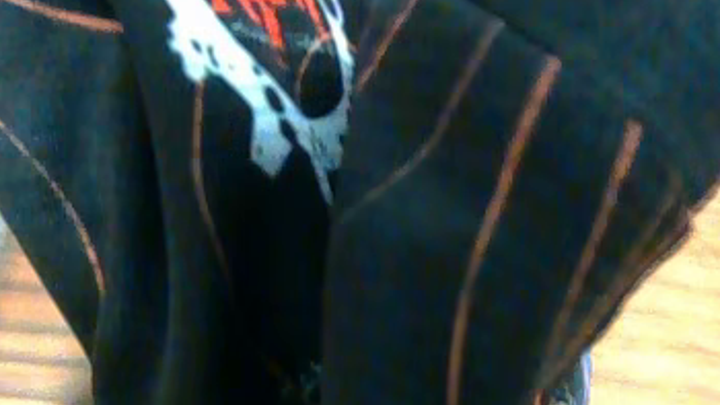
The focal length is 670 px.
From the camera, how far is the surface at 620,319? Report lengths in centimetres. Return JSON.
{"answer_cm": 22.2}

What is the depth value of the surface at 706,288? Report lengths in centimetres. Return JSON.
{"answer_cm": 22.6}

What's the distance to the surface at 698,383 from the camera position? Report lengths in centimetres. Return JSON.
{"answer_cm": 22.2}

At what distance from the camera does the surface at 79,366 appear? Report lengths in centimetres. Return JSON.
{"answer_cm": 20.4}

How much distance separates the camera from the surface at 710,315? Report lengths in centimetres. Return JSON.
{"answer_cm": 22.5}

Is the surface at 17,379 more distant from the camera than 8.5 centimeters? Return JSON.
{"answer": true}

